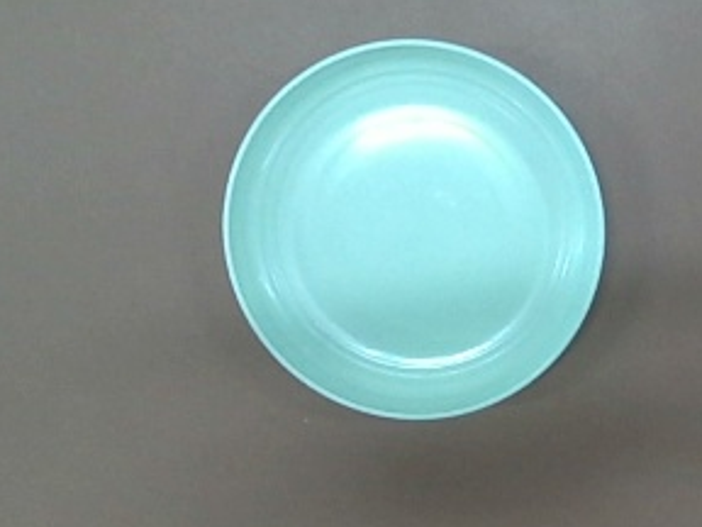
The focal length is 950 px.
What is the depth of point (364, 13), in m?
0.493
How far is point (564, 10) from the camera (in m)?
0.491
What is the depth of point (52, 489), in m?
0.547
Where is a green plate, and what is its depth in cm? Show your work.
Pixel: (415, 230)
Endpoints: (223, 230), (605, 230)
Span in the image = 605 - 223 = 382 px
True span ~ 19.9 cm
Depth = focal length * true span / span in the image = 950 * 19.9 / 382 = 49.5 cm
